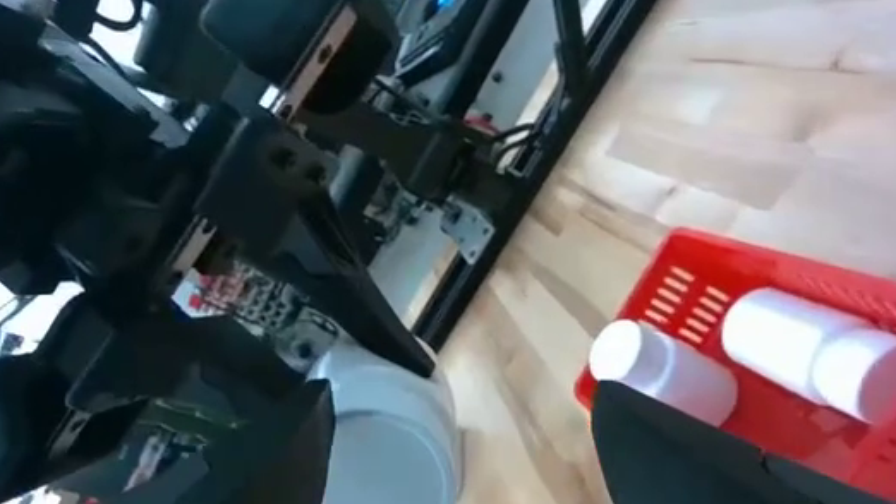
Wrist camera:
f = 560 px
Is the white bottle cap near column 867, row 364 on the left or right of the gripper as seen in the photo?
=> right
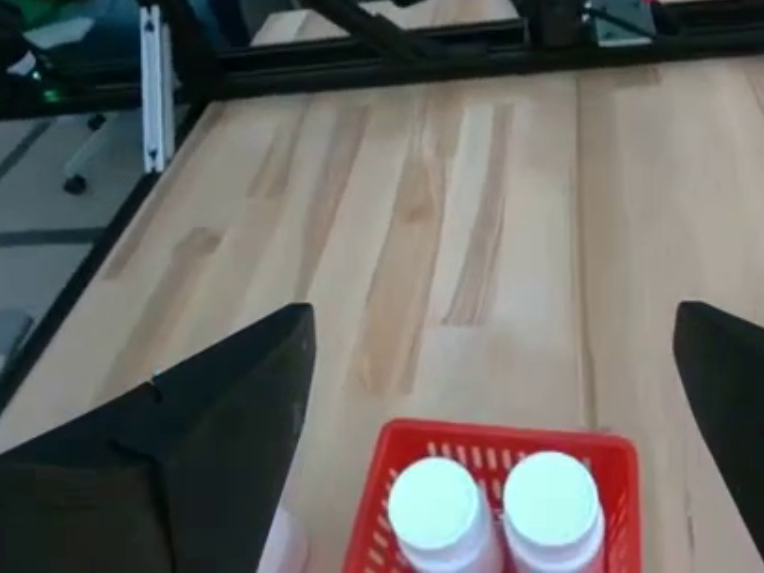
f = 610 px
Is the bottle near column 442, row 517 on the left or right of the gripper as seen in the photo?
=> left
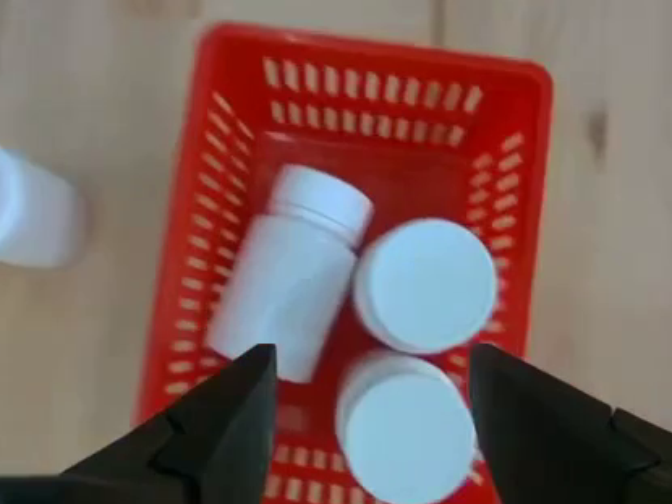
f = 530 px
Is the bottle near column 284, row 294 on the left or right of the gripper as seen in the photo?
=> left
